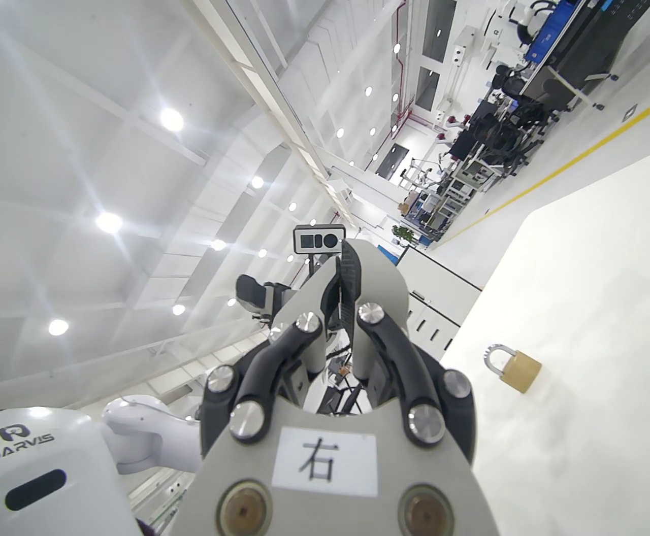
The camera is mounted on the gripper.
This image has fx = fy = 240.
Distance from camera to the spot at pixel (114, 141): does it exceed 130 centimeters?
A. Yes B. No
A
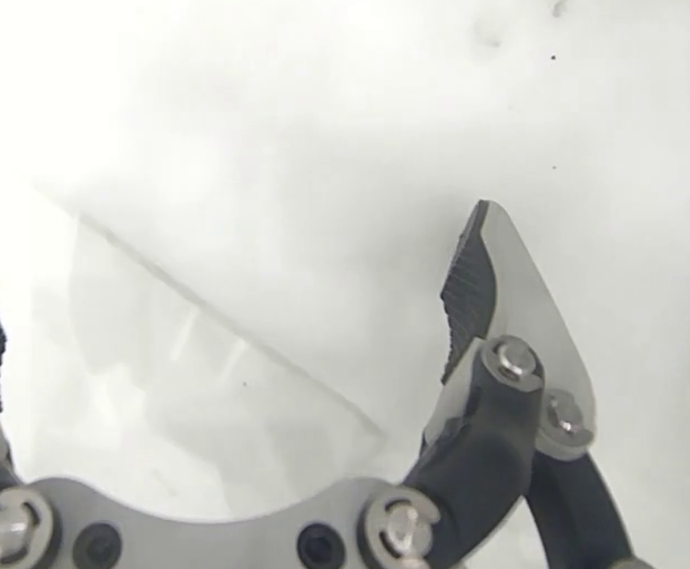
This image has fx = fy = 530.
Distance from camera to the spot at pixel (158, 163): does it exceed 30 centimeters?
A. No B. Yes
A
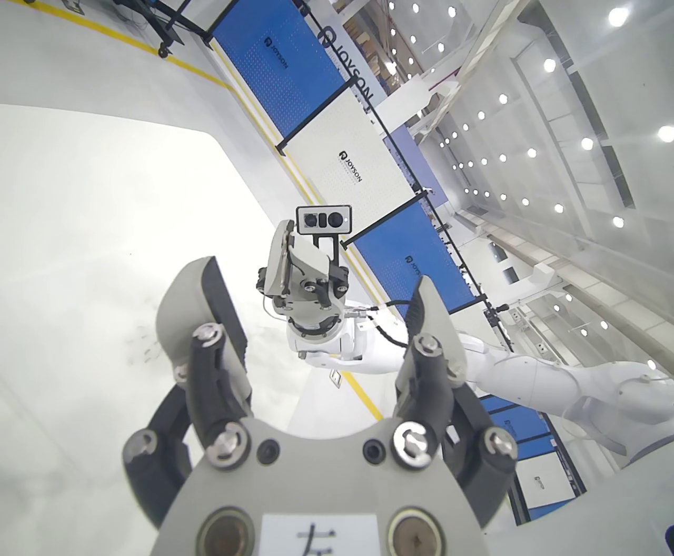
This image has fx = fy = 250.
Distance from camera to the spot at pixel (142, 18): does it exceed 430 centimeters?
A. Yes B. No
B
